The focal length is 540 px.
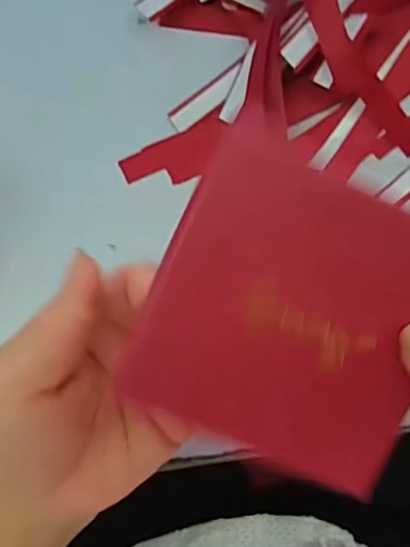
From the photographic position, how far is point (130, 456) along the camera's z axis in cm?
21.4

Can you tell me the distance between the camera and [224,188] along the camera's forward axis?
15.5cm

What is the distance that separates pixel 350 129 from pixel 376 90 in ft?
0.085

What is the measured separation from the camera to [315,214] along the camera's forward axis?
0.159 m

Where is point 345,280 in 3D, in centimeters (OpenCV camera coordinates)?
(4.3, 0.3, 15.8)

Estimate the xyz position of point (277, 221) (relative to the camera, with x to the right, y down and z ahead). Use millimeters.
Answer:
(22, -14, 157)

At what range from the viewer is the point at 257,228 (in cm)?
15.6

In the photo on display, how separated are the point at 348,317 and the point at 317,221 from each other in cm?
3.0

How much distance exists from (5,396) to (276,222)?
103 mm

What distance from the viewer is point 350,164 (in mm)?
323

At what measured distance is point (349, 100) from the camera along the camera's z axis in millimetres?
317

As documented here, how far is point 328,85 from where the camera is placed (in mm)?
307

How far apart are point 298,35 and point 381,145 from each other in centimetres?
7.7

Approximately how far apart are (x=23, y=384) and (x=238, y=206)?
0.090 metres

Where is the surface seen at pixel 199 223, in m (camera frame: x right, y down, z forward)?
(0.000, -0.013, 0.155)

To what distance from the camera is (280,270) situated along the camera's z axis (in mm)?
157

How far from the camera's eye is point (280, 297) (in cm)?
15.7
